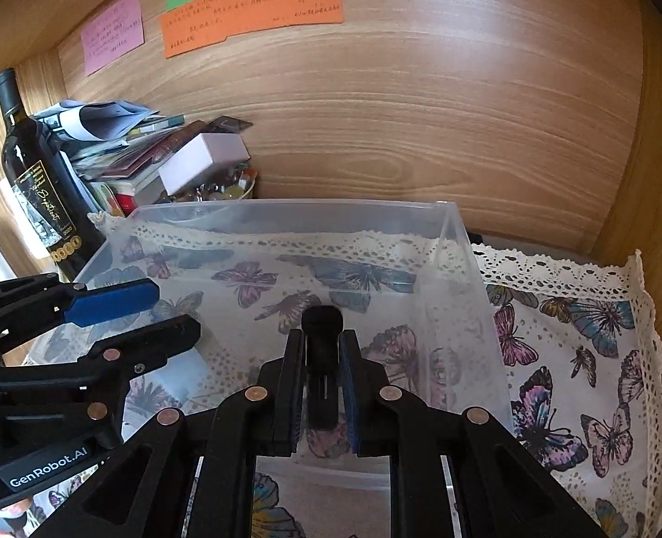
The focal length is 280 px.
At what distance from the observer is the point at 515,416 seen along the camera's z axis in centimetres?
13.5

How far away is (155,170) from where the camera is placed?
24.4 centimetres

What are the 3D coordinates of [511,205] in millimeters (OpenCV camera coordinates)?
(194, -68, 255)

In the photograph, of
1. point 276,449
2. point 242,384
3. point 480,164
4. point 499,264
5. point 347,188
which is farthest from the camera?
point 347,188

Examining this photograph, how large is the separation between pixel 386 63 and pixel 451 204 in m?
0.143

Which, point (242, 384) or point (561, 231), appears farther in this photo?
point (561, 231)

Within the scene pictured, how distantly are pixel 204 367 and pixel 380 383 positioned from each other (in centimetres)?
14.1

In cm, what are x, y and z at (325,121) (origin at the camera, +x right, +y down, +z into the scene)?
(-0.4, -14.5, 25.4)

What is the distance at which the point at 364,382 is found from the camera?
0.278 feet

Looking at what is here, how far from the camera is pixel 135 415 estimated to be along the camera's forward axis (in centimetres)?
14.3

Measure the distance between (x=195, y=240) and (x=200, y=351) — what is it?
0.114m

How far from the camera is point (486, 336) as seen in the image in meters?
0.104

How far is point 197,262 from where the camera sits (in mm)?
255

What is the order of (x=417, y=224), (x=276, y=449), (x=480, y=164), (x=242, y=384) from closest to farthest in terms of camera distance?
(x=276, y=449)
(x=242, y=384)
(x=417, y=224)
(x=480, y=164)

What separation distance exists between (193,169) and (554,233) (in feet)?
1.293

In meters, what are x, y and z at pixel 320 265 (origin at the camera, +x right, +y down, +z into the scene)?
(-0.009, -0.003, 0.241)

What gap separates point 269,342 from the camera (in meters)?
0.191

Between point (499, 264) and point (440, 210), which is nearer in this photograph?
point (440, 210)

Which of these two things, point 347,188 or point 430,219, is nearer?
point 430,219

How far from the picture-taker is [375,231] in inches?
8.39

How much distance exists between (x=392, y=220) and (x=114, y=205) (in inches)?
11.22

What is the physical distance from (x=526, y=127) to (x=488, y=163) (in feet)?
0.186

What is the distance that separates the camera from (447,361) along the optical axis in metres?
0.170
